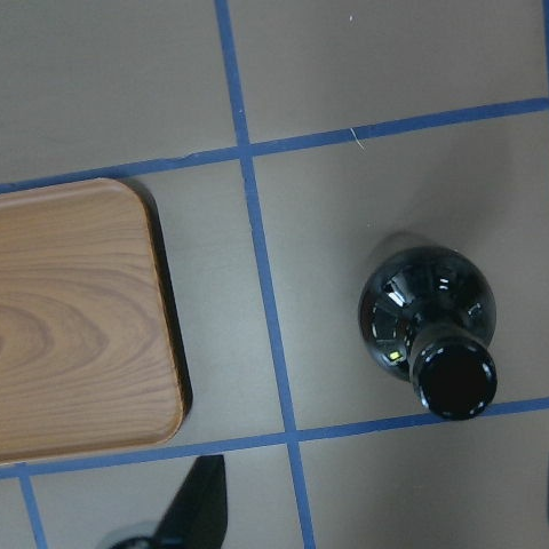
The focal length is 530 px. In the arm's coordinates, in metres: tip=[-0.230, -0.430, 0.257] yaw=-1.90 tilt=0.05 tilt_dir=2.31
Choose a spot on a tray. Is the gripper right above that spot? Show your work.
Tray: pixel (54, 319)
Going straight down, the gripper lands at: (369, 322)
Offset right in the image ≈ -0.251 m
Offset up in the image ≈ -0.015 m
Image right, in the arm's axes = (cos(yaw), sin(yaw)) = (cos(-1.90), sin(-1.90)) = (-0.323, -0.946)
Image up, in the arm's axes = (-sin(yaw), cos(yaw)) = (0.946, -0.323)
Move = offset right * image right + offset up * image up = -0.251 * (-0.323, -0.946) + (-0.015) * (0.946, -0.323) = (0.067, 0.242) m
Target = tip + move = (-0.230, -0.430) + (0.067, 0.242) = (-0.163, -0.188) m
Length of the move = sqrt(0.067^2 + 0.242^2) = 0.251 m
Lined up (within 0.02 m)? 0.251 >= 0.02, so no
